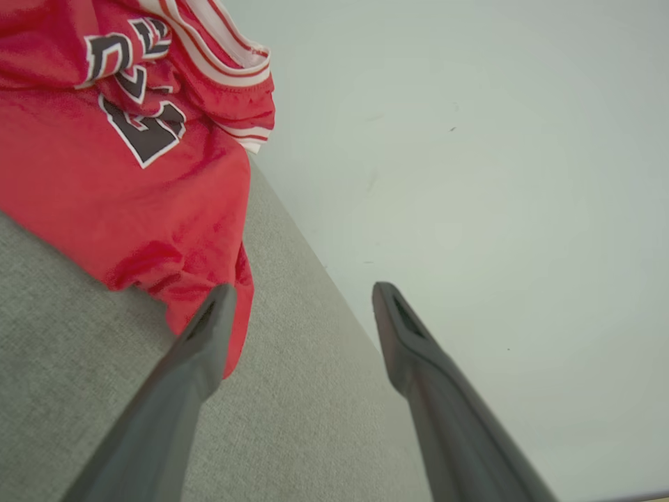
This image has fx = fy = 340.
Of the spot at (24, 397) and the spot at (458, 308), the camera is farther from the spot at (458, 308).
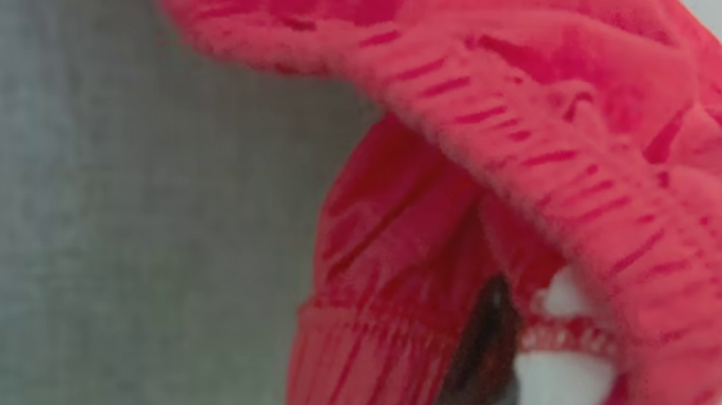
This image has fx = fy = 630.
Of the spot at (301, 115) and the spot at (4, 37), the camera is farther from the spot at (301, 115).
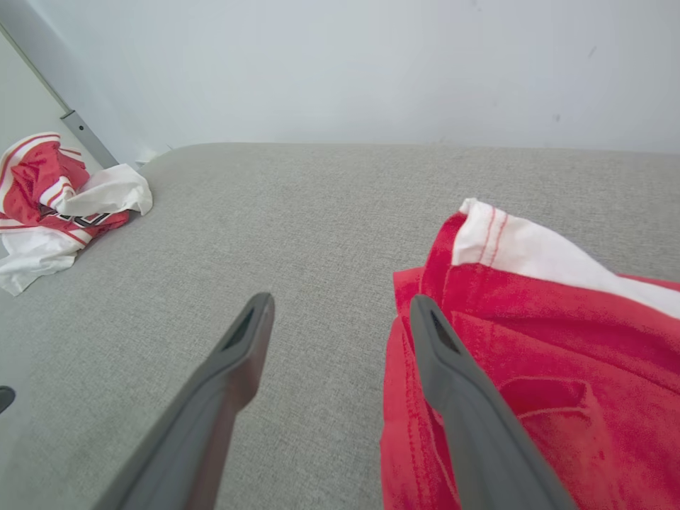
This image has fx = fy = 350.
Of the spot at (134, 134) and the spot at (295, 193), the camera is farther from the spot at (134, 134).
